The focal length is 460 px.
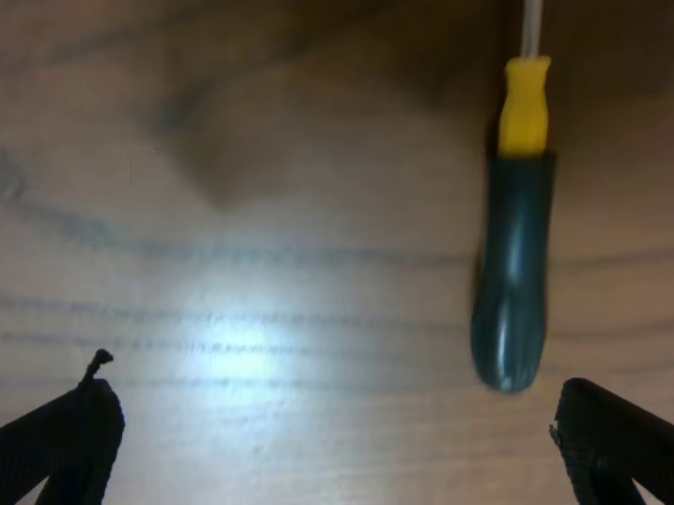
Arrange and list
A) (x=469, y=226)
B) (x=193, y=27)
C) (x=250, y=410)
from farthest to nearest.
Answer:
(x=250, y=410) > (x=469, y=226) > (x=193, y=27)

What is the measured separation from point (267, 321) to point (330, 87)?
76 mm

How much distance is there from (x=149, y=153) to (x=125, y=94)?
0.02m

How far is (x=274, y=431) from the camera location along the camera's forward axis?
0.548ft

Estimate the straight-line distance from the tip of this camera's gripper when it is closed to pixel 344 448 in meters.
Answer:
0.09

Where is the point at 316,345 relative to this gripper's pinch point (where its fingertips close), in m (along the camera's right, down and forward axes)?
(-0.006, -0.003, 0.059)

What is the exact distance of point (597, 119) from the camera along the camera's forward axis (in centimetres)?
12.9

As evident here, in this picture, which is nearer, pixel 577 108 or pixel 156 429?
pixel 577 108

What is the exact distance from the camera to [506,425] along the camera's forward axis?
16.9cm

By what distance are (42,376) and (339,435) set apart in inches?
4.19

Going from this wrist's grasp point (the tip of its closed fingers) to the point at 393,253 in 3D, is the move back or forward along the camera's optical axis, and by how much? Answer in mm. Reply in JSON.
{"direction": "forward", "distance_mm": 48}

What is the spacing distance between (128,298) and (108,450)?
0.06m

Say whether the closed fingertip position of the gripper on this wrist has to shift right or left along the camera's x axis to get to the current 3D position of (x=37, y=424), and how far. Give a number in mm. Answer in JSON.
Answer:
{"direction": "left", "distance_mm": 46}

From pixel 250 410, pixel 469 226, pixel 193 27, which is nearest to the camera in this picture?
pixel 193 27

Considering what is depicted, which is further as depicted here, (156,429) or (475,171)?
(156,429)

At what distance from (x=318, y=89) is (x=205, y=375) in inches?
4.00

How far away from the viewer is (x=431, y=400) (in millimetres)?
164

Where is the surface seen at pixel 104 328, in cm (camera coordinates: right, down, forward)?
(-7.7, 2.5, 15.0)

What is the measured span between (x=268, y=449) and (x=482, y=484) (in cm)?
8.5

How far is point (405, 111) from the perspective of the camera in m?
0.13

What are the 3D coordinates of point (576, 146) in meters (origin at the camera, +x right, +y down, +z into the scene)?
(0.069, -0.031, 0.132)

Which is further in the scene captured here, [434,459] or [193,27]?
[434,459]

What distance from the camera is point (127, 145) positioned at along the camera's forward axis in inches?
5.07

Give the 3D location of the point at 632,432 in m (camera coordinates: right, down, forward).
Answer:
(0.048, 0.029, 0.073)

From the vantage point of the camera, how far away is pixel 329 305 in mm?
149

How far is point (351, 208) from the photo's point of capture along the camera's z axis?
13.7cm

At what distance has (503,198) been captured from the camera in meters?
0.13
